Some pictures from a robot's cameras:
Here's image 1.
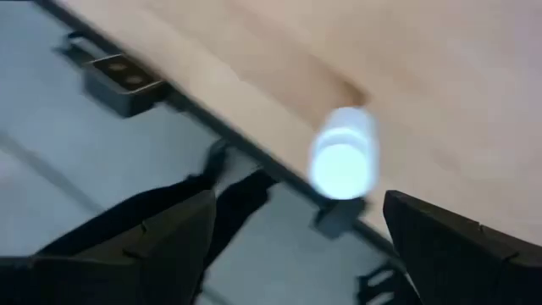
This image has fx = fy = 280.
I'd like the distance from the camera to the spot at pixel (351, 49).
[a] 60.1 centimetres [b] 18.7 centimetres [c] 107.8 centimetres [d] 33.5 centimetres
[b]
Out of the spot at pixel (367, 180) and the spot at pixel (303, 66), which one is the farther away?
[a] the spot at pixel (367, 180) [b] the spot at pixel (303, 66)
[b]
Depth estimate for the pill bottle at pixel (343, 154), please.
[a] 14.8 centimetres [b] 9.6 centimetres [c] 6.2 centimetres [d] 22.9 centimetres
[a]
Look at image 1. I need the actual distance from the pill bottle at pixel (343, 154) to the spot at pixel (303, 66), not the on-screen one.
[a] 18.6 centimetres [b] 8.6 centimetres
[b]
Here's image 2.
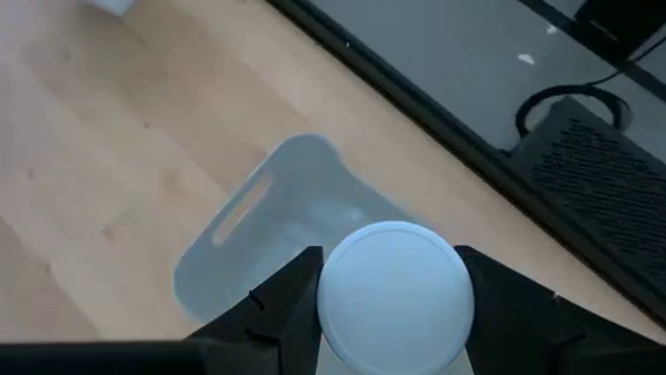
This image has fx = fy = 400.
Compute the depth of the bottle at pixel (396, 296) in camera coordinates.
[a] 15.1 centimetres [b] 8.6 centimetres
[b]
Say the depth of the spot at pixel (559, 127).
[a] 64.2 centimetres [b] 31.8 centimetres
[a]
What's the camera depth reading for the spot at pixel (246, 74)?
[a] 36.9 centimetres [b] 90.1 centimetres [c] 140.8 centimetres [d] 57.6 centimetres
[a]
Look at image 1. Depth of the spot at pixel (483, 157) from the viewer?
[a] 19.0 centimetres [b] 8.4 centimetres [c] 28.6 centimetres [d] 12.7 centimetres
[a]
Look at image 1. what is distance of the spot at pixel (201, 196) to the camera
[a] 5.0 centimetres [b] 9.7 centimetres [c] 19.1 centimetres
[b]
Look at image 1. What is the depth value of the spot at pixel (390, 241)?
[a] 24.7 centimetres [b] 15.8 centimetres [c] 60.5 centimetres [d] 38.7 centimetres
[a]
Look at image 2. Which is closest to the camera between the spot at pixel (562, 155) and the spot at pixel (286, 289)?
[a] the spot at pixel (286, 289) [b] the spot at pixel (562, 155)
[a]
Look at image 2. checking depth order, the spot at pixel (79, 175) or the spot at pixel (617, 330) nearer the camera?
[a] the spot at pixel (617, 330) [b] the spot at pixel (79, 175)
[a]
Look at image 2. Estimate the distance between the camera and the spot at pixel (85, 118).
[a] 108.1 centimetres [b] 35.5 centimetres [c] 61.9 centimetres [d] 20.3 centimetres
[b]
